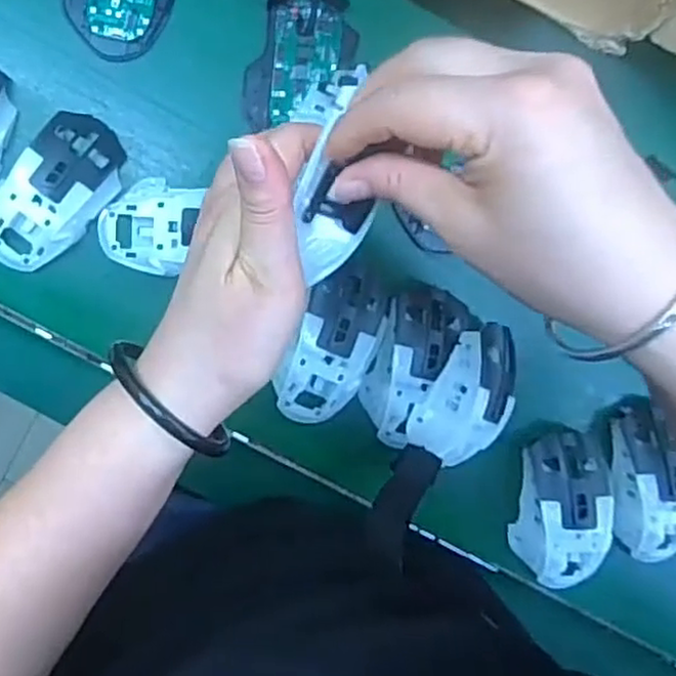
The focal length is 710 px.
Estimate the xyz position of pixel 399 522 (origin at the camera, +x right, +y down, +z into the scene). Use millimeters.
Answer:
(29, 100, 426)

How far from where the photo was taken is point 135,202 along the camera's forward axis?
18.21 inches

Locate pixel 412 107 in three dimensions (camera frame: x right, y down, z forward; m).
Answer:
(0.022, -0.073, 0.224)

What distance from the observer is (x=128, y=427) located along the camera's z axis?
0.856 ft

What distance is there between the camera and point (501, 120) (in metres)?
0.211

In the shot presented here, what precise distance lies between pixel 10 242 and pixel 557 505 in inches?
16.63

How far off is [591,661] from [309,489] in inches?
10.36

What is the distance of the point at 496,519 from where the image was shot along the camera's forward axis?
1.931 feet

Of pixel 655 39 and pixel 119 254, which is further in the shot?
pixel 119 254

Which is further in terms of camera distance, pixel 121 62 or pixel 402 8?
pixel 402 8

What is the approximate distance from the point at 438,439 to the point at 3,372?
0.306 meters

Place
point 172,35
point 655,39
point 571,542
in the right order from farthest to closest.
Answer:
point 571,542 > point 172,35 > point 655,39

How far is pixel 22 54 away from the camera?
438mm

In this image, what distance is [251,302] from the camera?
0.253m

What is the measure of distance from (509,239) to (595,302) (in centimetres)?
3.1

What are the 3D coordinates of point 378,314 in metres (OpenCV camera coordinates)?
(0.024, -0.018, 0.511)

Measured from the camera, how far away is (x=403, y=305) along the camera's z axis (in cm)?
51.9

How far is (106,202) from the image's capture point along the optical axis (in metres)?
0.467

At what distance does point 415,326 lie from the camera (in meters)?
0.516

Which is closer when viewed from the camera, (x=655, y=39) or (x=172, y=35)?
(x=655, y=39)

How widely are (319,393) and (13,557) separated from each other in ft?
0.894

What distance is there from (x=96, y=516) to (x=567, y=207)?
195 mm

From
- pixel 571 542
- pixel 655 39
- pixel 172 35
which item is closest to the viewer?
pixel 655 39
